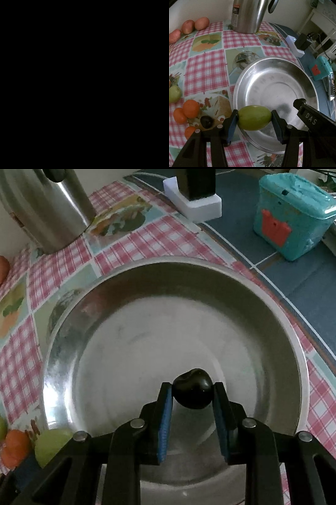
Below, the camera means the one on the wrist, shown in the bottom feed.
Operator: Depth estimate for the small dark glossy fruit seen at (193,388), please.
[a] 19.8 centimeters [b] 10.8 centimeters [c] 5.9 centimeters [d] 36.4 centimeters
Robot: [b]
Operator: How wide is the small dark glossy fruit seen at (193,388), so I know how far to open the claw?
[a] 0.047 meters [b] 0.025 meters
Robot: [b]
